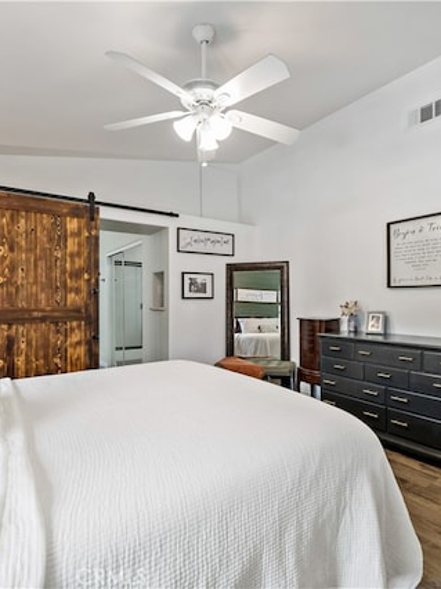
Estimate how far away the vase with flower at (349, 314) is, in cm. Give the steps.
Opposite edges: (349, 300), (350, 333)
Real size ~ 32.7 cm
Size in the image = sqrt((350 - 349)**2 + (333 - 300)**2) = 33 px
Focal length ~ 370 px
Depth = focal length * real size / size in the image = 370 * 32.7 / 33 = 366.6 cm
